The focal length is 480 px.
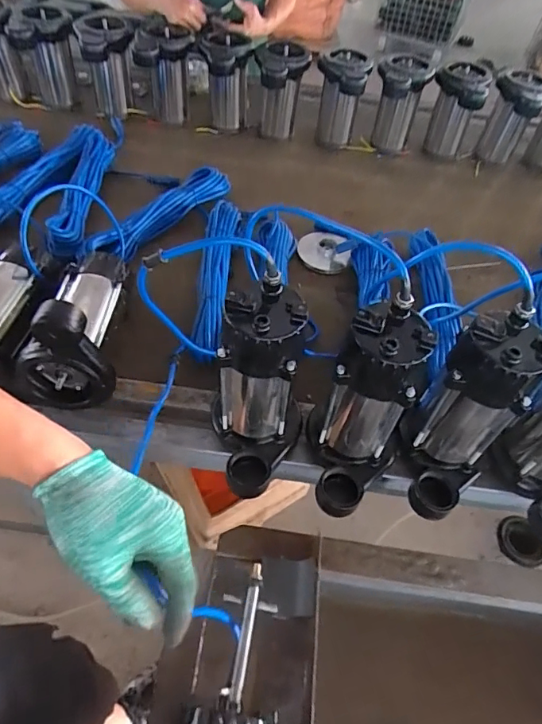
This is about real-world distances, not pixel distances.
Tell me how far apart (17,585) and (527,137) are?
1771 millimetres

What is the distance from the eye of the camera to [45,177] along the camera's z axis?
0.971 meters

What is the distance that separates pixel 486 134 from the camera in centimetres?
121.5

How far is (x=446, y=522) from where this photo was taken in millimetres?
1474

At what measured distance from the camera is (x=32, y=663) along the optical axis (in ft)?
1.607

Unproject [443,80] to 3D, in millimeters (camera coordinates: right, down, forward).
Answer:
(397, -647, 1098)

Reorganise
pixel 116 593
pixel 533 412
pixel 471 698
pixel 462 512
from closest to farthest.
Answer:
pixel 116 593 → pixel 533 412 → pixel 471 698 → pixel 462 512

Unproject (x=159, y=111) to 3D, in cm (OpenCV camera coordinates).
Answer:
(-26.4, -59.1, 112.8)

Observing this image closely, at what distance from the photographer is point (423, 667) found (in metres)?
0.703

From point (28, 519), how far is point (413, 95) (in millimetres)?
1391

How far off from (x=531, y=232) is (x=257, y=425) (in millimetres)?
908

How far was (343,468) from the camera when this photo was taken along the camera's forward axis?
59.6cm

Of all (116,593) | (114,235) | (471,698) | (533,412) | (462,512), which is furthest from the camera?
(462,512)

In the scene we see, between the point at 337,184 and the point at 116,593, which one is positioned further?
the point at 337,184

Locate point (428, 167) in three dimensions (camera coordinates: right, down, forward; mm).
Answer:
(392, -482, 1183)

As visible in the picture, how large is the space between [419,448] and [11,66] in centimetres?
124.2

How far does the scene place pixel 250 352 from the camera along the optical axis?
0.486m

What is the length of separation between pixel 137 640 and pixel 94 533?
106.8cm

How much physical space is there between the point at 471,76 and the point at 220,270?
0.784 metres

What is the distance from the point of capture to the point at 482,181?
46.40 inches

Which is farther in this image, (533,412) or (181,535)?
(533,412)

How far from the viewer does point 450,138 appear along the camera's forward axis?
1.167 metres

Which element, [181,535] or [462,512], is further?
[462,512]
